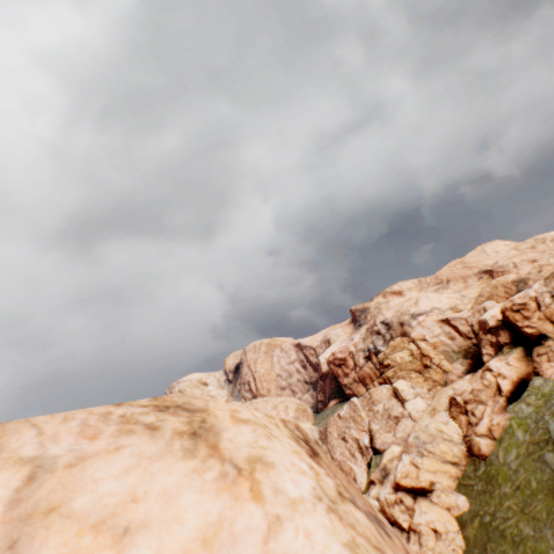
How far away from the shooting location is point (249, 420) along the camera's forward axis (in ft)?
16.1

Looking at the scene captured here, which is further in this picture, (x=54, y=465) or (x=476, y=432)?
(x=476, y=432)

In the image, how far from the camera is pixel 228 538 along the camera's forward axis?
329 centimetres

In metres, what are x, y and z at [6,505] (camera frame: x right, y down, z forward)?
(-1.99, 1.70, 3.14)

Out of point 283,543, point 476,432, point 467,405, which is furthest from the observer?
point 467,405

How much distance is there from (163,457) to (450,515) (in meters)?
33.6

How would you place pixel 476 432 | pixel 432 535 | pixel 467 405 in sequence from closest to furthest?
pixel 432 535, pixel 476 432, pixel 467 405

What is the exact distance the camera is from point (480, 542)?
26530 millimetres

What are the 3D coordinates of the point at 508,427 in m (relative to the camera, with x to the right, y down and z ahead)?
(17.44, 11.47, 31.80)

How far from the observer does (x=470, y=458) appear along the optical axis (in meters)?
33.3

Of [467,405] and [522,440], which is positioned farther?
[467,405]

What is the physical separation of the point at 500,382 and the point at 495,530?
1251cm

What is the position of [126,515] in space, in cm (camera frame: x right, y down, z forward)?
(-116, 187, 329)

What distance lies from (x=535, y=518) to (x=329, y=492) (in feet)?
92.3

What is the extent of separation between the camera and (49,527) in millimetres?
3044

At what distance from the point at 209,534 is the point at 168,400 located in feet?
6.71

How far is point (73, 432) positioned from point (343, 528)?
2671mm

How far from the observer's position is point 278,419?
5.66 metres

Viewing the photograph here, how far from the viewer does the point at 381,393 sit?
44860 mm

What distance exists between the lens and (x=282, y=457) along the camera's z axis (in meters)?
4.44

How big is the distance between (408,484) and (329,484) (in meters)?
33.6

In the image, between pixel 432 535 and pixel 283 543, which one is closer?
pixel 283 543

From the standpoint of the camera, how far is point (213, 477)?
3892 mm
